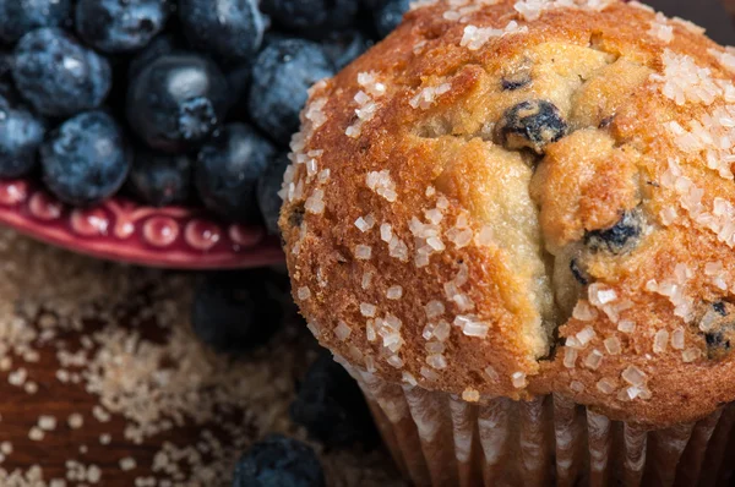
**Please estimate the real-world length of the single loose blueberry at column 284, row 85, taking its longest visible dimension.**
1.4 centimeters

